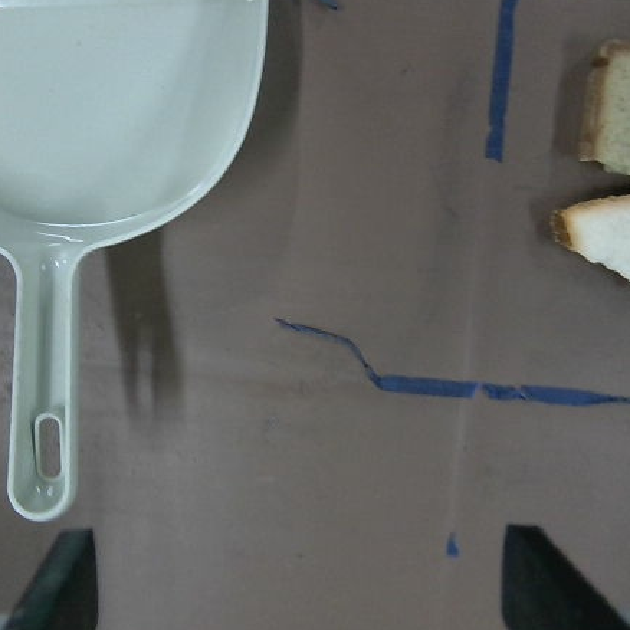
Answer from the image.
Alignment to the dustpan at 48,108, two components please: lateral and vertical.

Pointing the fingers straight at the dustpan at 48,108 calls for a shift of 12.8 centimetres to the left and 14.4 centimetres up.

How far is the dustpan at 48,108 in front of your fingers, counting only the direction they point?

For the fingertips to be even with the dustpan at 48,108, the arm must advance 24.5 centimetres.

